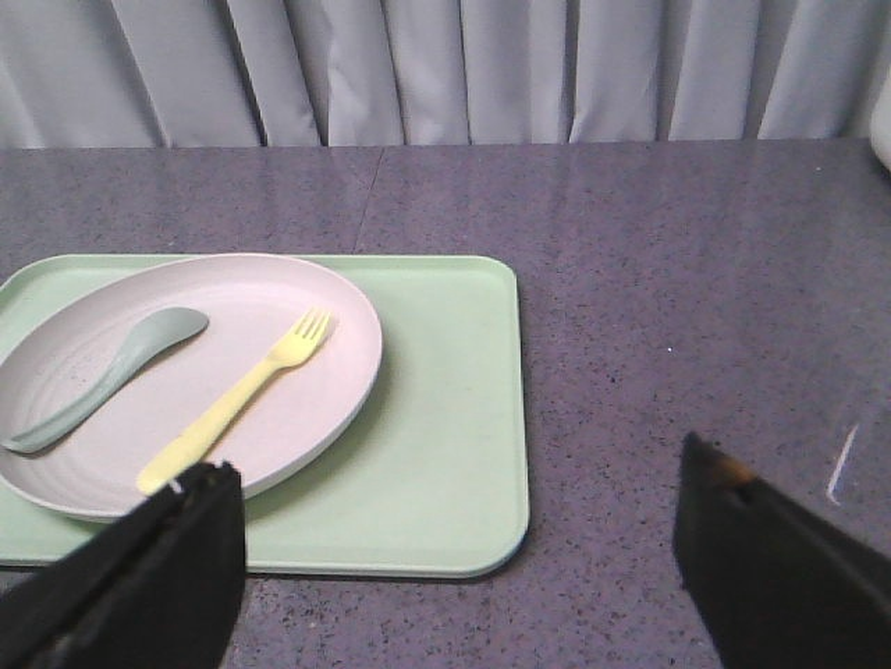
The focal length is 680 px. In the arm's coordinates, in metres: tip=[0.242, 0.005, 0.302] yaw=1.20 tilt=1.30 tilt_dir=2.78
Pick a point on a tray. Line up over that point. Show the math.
Tray: at (419, 494)
Where the gripper would land: below the image
Gap right in the image ≈ -0.030 m
Gap up in the image ≈ 0.159 m
Image right, in the arm's axes = (cos(yaw), sin(yaw)) = (cos(1.20), sin(1.20)) = (0.362, 0.932)
Image up, in the arm's axes = (-sin(yaw), cos(yaw)) = (-0.932, 0.362)
Move = gap right · image right + gap up · image up = -0.030 · (0.362, 0.932) + 0.159 · (-0.932, 0.362) = (-0.159, 0.030) m
Target = tip + move = (0.242, 0.005) + (-0.159, 0.030) = (0.083, 0.035) m
Distance to move = √((-0.159)² + 0.030²) = 0.162 m
Lined up already (within 0.02 m)? 0.162 ≥ 0.02, so no
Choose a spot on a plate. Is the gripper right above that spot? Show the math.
Plate: at (252, 296)
Where the gripper would land: below the image
Gap right in the image ≈ -0.150 m
Gap up in the image ≈ 0.325 m
Image right, in the arm's axes = (cos(yaw), sin(yaw)) = (cos(1.20), sin(1.20)) = (0.362, 0.932)
Image up, in the arm's axes = (-sin(yaw), cos(yaw)) = (-0.932, 0.362)
Move = gap right · image right + gap up · image up = -0.150 · (0.362, 0.932) + 0.325 · (-0.932, 0.362) = (-0.357, -0.022) m
Target = tip + move = (0.242, 0.005) + (-0.357, -0.022) = (-0.115, -0.017) m
Distance to move = √((-0.357)² + (-0.022)²) = 0.358 m
Lined up (within 0.02 m)? 0.358 ≥ 0.02, so no
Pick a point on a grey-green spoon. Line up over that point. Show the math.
Grey-green spoon: at (171, 326)
Where the gripper would land: below the image
Gap right in the image ≈ -0.192 m
Gap up in the image ≈ 0.285 m
Image right, in the arm's axes = (cos(yaw), sin(yaw)) = (cos(1.20), sin(1.20)) = (0.362, 0.932)
Image up, in the arm's axes = (-sin(yaw), cos(yaw)) = (-0.932, 0.362)
Move = gap right · image right + gap up · image up = -0.192 · (0.362, 0.932) + 0.285 · (-0.932, 0.362) = (-0.335, -0.076) m
Target = tip + move = (0.242, 0.005) + (-0.335, -0.076) = (-0.093, -0.071) m
Distance to move = √((-0.335)² + (-0.076)²) = 0.344 m
Lined up already (within 0.02 m)? 0.344 ≥ 0.02, so no
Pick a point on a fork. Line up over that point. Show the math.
Fork: at (301, 340)
Where the gripper would land: below the image
Gap right in the image ≈ -0.108 m
Gap up in the image ≈ 0.279 m
Image right, in the arm's axes = (cos(yaw), sin(yaw)) = (cos(1.20), sin(1.20)) = (0.362, 0.932)
Image up, in the arm's axes = (-sin(yaw), cos(yaw)) = (-0.932, 0.362)
Move = gap right · image right + gap up · image up = -0.108 · (0.362, 0.932) + 0.279 · (-0.932, 0.362) = (-0.299, 0.000) m
Target = tip + move = (0.242, 0.005) + (-0.299, 0.000) = (-0.057, 0.005) m
Distance to move = √((-0.299)² + 0.000²) = 0.299 m
Lined up already (within 0.02 m)? 0.299 ≥ 0.02, so no
